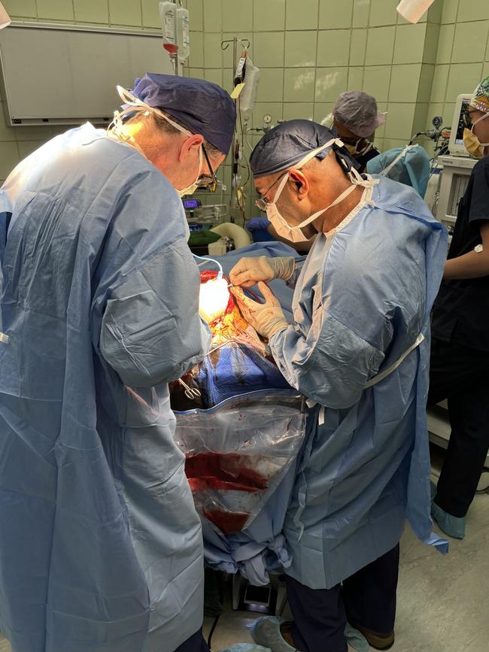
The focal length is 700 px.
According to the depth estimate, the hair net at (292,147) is 5.1 feet from the camera.
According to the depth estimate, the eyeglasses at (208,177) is 5.2 feet from the camera.
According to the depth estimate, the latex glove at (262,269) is 6.1 feet from the camera.
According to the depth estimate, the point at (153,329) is 4.2 feet from the camera.
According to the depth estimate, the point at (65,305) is 4.2 feet from the camera.
